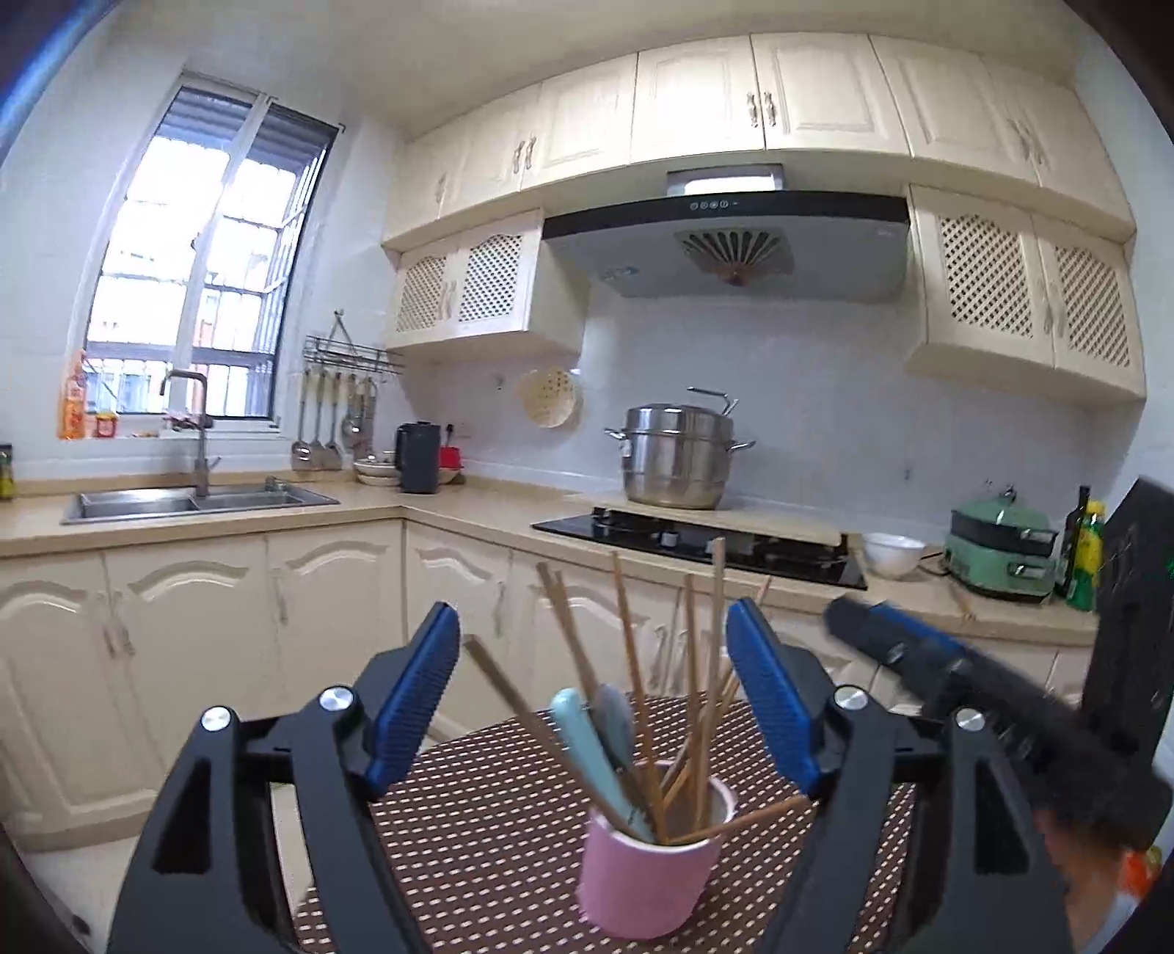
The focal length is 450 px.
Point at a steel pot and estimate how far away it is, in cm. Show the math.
Location: (679, 459)
Edge pixels: (622, 474), (735, 438)
Span in pixels = √((735 - 622)² + (474 - 438)²) = 119 px
True span ≈ 29.5 cm
Depth = focal length × true span / span in pixels = 450 × 29.5 / 119 = 111.6 cm
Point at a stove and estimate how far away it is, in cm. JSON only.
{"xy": [698, 539], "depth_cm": 95.1}
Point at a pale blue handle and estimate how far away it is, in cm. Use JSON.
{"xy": [587, 748], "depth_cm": 20.1}
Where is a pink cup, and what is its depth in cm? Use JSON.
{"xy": [649, 874], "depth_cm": 16.9}
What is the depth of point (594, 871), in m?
0.19
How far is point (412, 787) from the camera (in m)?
0.31
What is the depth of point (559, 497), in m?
1.53
